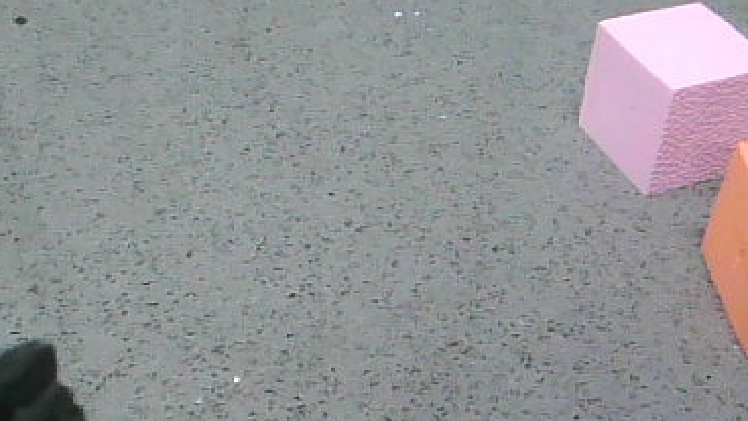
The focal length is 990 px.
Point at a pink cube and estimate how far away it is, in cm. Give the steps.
Pixel: (677, 84)
Edges: (606, 152), (731, 27)
Apparent size = √((731 - 606)² + (152 - 27)²) = 177 px
Actual size ≈ 8.1 cm
Depth = focal length · actual size / apparent size = 990 · 8.1 / 177 = 45.3 cm
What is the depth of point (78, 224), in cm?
41.8
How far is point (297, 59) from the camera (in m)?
0.531
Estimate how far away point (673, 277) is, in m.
0.423
